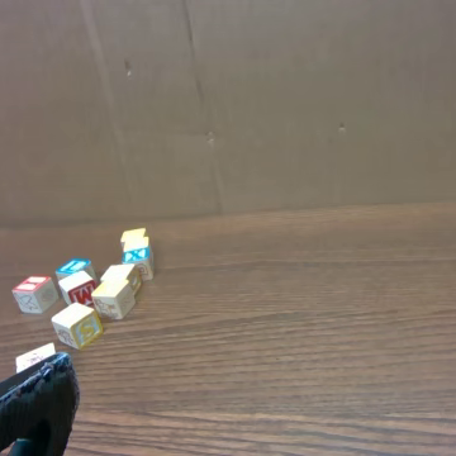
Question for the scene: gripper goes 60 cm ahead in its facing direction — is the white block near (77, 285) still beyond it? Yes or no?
no
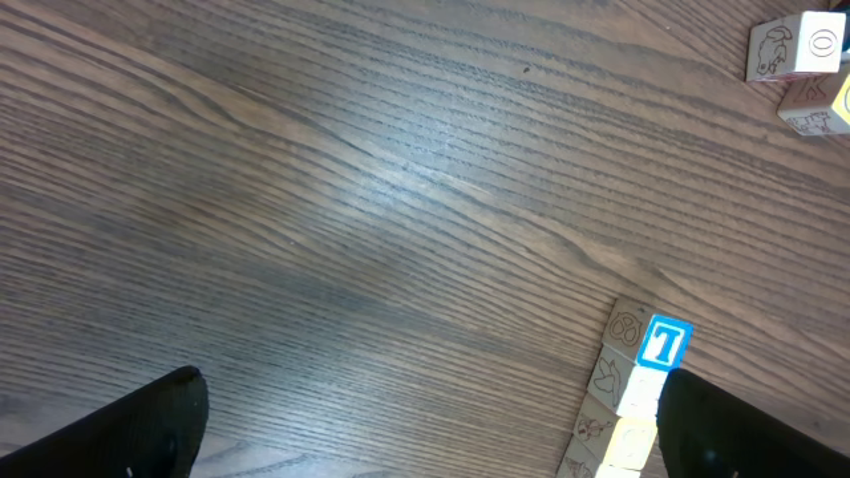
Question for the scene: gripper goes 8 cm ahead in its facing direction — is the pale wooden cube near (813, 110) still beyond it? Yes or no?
yes
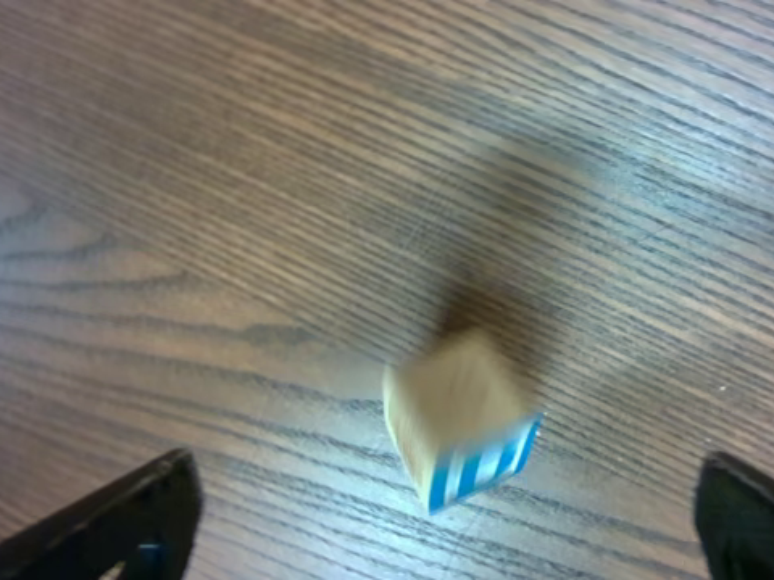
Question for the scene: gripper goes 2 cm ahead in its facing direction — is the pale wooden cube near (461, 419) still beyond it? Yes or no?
yes
